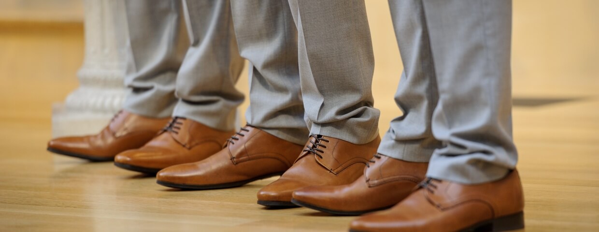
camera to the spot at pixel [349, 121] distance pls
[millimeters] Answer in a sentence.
Relative to the camera, the spot at pixel [349, 121] sits at a depth of 1491mm.
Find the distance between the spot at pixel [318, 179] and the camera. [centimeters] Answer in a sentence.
The spot at pixel [318, 179] has a depth from the camera of 147cm.
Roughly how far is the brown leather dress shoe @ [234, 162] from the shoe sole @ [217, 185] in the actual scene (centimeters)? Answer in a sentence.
As the crow flies, the brown leather dress shoe @ [234, 162] to the shoe sole @ [217, 185] is 5cm.
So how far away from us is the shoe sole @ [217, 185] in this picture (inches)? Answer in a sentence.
Along the camera's viewing axis, the shoe sole @ [217, 185] is 64in out.
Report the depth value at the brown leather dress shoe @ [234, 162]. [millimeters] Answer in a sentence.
The brown leather dress shoe @ [234, 162] is at a depth of 1629mm.
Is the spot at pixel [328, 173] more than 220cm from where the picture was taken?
no
